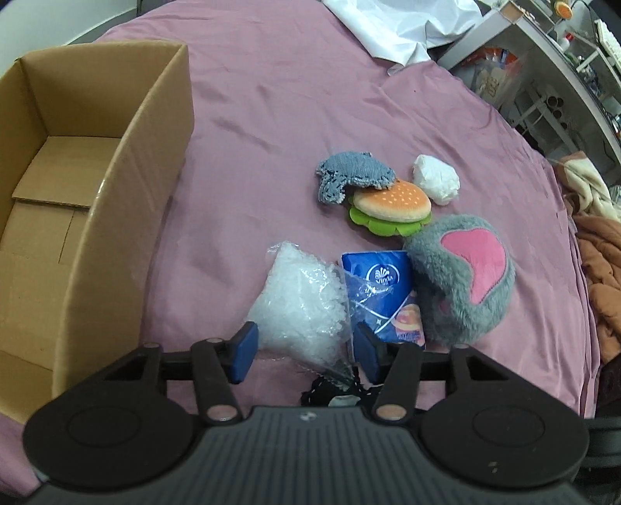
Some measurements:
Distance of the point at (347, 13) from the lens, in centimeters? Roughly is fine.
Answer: 37 centimeters
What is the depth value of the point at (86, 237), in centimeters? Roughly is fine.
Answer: 8 centimeters
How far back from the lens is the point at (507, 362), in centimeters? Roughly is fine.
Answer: 22 centimeters
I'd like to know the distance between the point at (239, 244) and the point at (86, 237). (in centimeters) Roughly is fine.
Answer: 12 centimeters
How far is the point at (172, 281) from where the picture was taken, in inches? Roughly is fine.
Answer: 7 inches
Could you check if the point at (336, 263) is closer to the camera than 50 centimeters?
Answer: yes
